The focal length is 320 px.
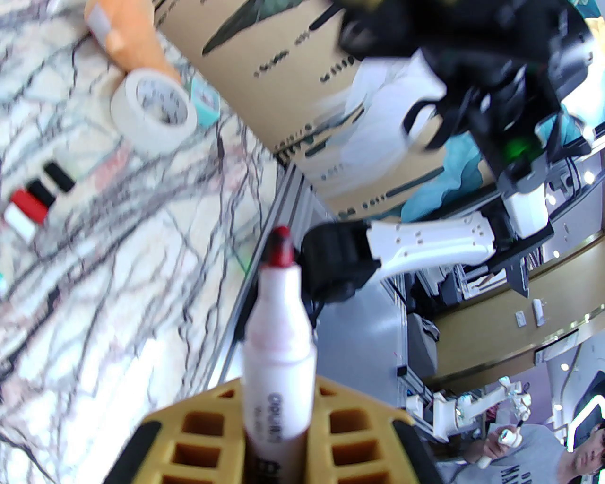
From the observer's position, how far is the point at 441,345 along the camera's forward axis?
8.947ft

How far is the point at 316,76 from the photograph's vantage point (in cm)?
53.4

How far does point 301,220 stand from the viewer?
0.579m

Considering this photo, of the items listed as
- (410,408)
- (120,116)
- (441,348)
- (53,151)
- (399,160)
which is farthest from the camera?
(441,348)

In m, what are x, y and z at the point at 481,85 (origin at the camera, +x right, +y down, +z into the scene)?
(0.102, -0.072, 0.115)

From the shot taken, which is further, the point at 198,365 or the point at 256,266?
the point at 256,266

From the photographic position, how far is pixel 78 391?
18.6 cm

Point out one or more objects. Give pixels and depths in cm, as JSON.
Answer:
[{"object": "bare-tipped pen", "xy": [278, 331], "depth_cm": 5.5}]

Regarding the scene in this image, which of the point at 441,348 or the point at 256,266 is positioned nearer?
the point at 256,266

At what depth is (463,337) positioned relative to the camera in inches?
102.68

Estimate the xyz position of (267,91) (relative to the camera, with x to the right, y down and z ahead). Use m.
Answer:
(-0.015, -0.273, 0.569)

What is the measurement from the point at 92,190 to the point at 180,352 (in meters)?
0.182

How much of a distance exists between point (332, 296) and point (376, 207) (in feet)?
1.292

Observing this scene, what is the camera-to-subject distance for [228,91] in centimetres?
57.9

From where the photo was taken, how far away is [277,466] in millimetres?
55

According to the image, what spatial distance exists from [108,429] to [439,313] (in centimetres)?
341.5

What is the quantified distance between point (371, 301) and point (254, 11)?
656 millimetres

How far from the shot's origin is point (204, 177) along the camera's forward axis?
41.2 cm
